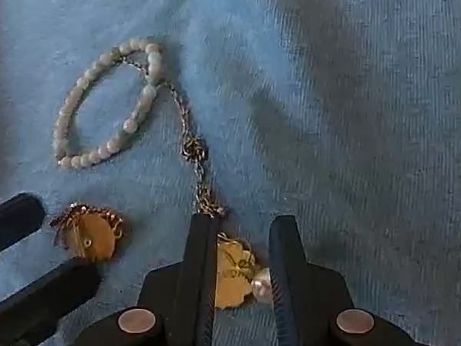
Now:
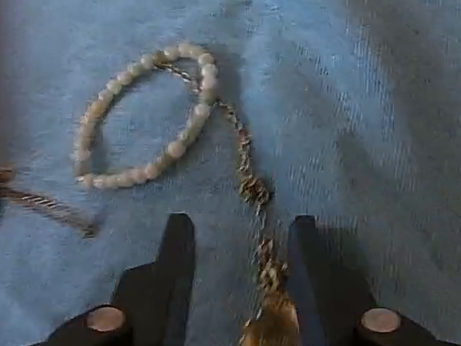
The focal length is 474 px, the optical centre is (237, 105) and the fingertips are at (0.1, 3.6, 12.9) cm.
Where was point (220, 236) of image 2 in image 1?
[169, 193]
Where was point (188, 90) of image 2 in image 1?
[139, 77]
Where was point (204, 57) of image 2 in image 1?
[150, 47]
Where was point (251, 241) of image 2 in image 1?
[192, 193]
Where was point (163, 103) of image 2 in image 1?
[120, 90]
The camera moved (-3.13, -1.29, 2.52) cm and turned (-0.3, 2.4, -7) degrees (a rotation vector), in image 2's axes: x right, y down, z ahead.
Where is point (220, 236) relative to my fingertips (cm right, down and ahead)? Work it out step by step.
Match in image 1: (169, 193)
Lens distortion: small
Without the rotation = (169, 193) rotated by (0.3, -2.4, 7) degrees = (139, 181)
Shift in x = 139 − 220 = -81 px
Pixels from centre = 139 − 237 = -98 px
Depth = (focal length × move right − pixels from centre × move ahead) / shift = (474 × (-3.13) − (-98) × 2.52) / (-81) = (-1483.62 − (-246.96)) / (-81) = -1236.66 / (-81) = 15.3 cm
Right of the camera = (x − centre x) × depth / focal length = (220 − 237) × 15.3 / 474 = -0.5 cm
Down from the camera = (y − centre y) × depth / focal length = (236 − 105) × 15.3 / 474 = 4.2 cm
Offset = (right, down, depth) − fingertips = (-0.5, 4.2, 15.3) − (0.1, 3.6, 12.9) = (-0.6, 0.6, 2.4) cm
Would the fingertips close on that exact spot? no
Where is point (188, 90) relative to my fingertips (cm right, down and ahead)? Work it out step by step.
Match in image 1: (139, 77)
Lens distortion: small
Without the rotation = (139, 77) rotated by (0.3, -2.4, 7) degrees = (122, 61)
Shift in x = 122 − 188 = -66 px
Pixels from centre = 122 − 237 = -115 px
Depth = (focal length × move right − pixels from centre × move ahead) / shift = (474 × (-3.13) − (-115) × 2.52) / (-66) = (-1483.62 − (-289.8)) / (-66) = -1193.82 / (-66) = 18.1 cm
Right of the camera = (x − centre x) × depth / focal length = (188 − 237) × 18.1 / 474 = -1.9 cm
Down from the camera = (y − centre y) × depth / focal length = (90 − 105) × 18.1 / 474 = -0.6 cm
Offset = (right, down, depth) − fingertips = (-1.9, -0.6, 18.1) − (0.1, 3.6, 12.9) = (-2.0, -4.2, 5.2) cm
Would the fingertips close on that exact spot? no
